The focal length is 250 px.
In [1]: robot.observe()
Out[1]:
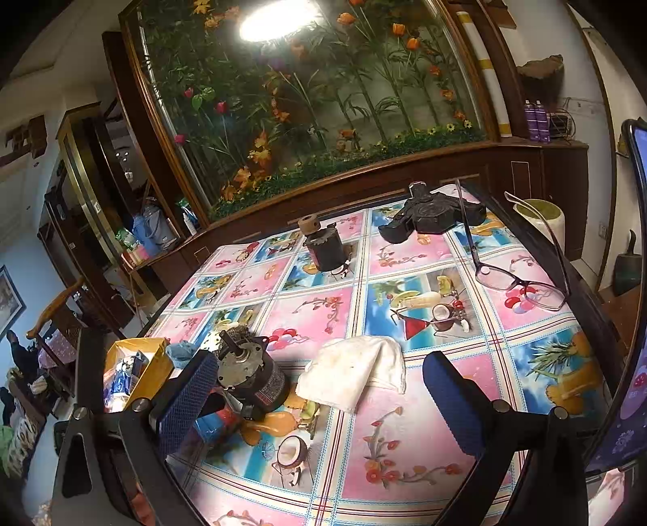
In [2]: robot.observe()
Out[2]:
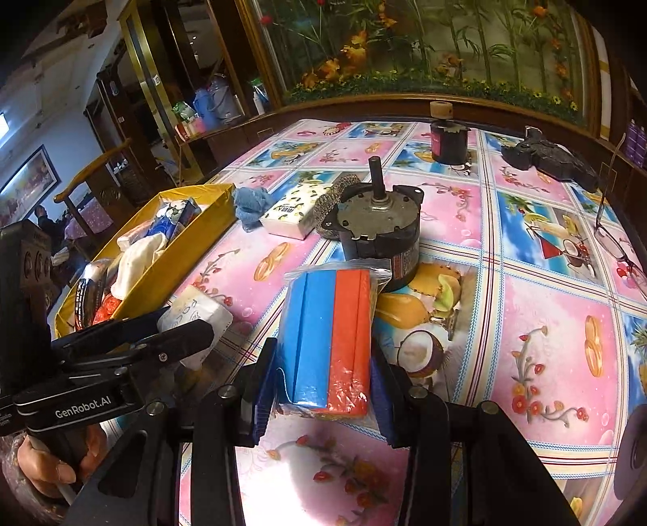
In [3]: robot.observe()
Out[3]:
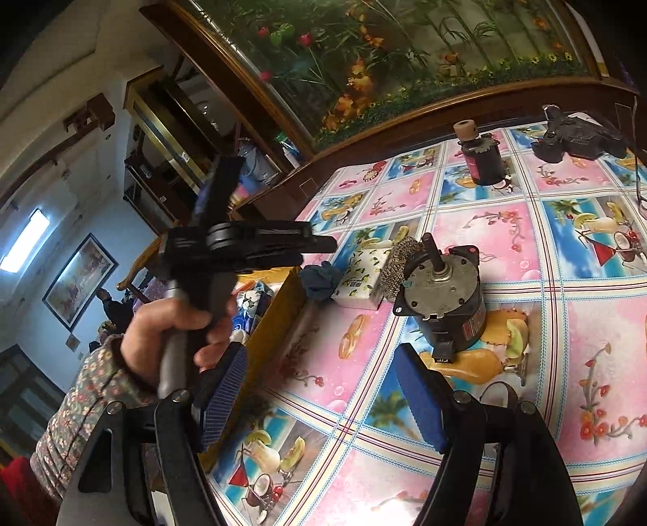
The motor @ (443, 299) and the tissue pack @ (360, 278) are 0.12 m apart.
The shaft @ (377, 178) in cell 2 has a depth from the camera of 0.15 m.
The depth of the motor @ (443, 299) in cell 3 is 0.15 m.
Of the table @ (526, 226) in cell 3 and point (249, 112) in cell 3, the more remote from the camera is point (249, 112) in cell 3.
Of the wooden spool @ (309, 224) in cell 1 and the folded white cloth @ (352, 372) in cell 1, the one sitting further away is the wooden spool.
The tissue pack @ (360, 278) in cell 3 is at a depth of 0.27 m.
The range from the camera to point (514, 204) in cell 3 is 0.22 m.
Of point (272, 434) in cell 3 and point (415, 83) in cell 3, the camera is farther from point (415, 83) in cell 3.
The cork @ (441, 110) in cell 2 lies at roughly 0.25 m from the camera.
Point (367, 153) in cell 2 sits 0.37 m from the camera.
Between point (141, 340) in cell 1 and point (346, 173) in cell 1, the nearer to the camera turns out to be point (141, 340) in cell 1.
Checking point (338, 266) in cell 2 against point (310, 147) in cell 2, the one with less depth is point (338, 266) in cell 2.
